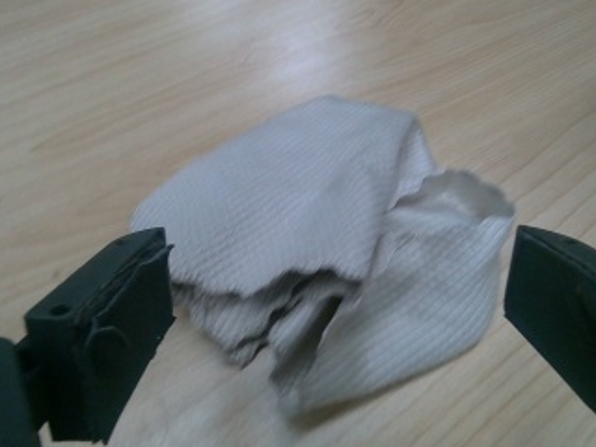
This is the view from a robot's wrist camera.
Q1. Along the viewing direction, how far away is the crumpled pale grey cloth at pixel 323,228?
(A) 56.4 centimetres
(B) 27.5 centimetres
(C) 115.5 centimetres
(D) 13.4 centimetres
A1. (D)

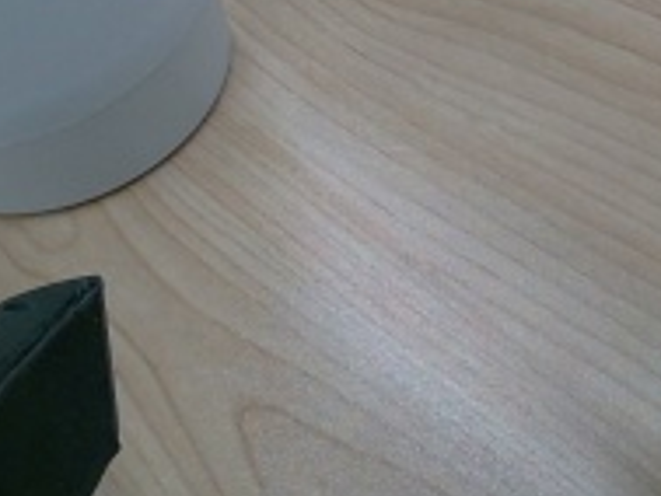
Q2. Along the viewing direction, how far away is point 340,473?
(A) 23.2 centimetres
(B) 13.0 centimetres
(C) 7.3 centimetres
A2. (B)

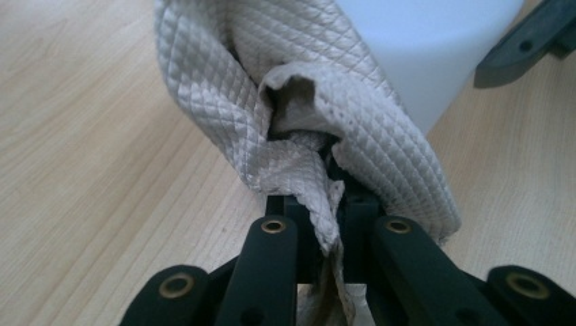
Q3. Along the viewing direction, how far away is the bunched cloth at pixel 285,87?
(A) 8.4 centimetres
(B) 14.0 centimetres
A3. (A)

